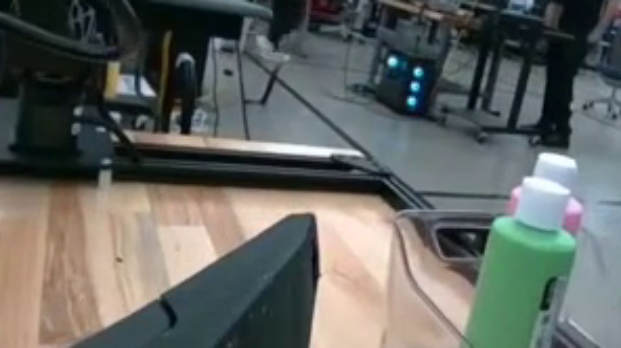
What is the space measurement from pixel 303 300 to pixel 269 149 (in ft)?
2.517

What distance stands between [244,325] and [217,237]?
0.569 m

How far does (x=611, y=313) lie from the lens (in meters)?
0.593

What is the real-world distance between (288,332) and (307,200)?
0.680m

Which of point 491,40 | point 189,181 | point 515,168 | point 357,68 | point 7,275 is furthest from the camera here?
point 357,68

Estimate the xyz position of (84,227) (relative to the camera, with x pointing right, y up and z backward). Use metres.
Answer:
(-0.187, -0.044, -0.613)

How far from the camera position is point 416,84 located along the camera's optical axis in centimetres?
488.6

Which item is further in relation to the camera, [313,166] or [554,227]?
[313,166]

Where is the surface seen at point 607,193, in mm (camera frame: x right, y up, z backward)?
(1785, -125, -3911)

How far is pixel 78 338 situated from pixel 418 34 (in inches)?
185.06

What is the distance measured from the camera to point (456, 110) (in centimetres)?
514.5

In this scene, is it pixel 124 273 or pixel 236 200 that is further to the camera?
pixel 236 200

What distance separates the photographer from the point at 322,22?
5503 mm

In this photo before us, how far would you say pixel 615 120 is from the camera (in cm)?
547.7

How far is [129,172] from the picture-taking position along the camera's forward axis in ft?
2.381

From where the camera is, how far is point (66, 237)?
0.590 meters

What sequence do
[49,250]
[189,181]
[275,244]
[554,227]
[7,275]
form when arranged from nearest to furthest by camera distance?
1. [275,244]
2. [554,227]
3. [7,275]
4. [49,250]
5. [189,181]

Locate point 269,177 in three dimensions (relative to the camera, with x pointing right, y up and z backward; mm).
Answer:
(-43, -2, -782)

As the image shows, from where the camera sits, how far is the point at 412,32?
16.223 ft

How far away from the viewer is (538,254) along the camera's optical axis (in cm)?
35.9

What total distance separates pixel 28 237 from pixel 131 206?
0.109 meters

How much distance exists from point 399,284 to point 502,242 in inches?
4.28

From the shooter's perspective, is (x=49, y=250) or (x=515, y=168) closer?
(x=49, y=250)
